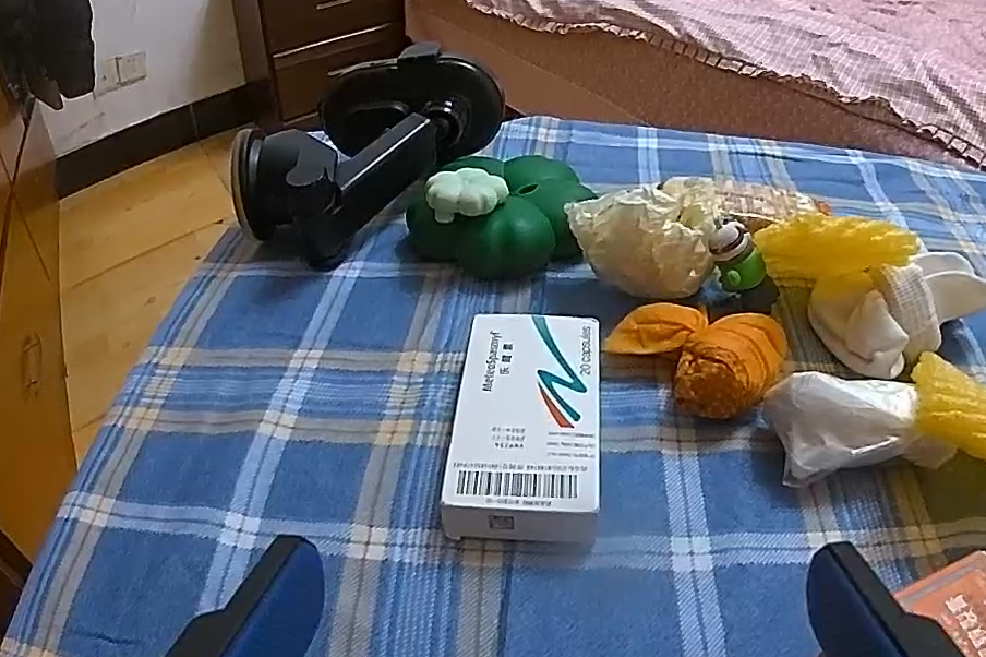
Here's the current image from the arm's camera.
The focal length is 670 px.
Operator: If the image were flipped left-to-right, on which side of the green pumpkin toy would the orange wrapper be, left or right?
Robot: left
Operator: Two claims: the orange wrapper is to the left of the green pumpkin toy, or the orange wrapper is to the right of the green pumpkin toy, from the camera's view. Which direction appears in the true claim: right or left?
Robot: right
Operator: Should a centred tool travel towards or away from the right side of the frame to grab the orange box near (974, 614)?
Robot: towards
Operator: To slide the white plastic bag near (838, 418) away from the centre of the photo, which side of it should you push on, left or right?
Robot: left
